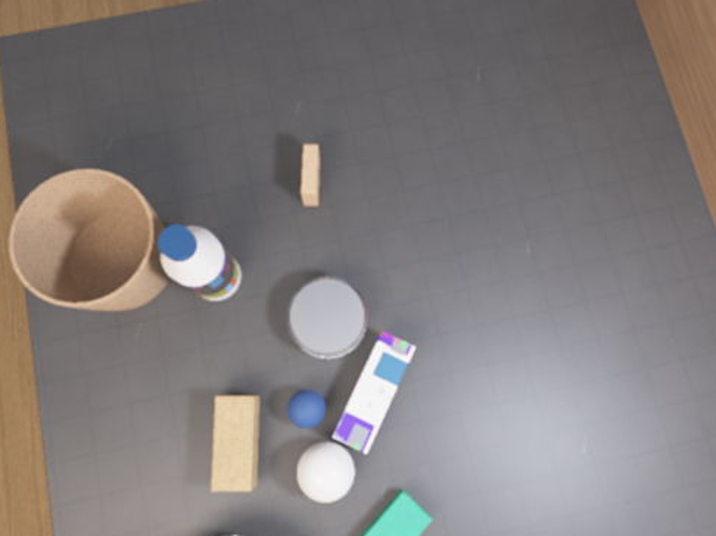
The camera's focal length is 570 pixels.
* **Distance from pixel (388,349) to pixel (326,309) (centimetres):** 8
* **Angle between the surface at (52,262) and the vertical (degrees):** 6
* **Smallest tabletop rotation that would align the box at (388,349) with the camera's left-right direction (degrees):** 64
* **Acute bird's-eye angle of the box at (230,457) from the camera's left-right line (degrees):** 90
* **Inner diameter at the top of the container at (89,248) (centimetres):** 13
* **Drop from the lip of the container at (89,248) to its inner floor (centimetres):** 9
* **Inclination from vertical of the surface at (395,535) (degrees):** 90
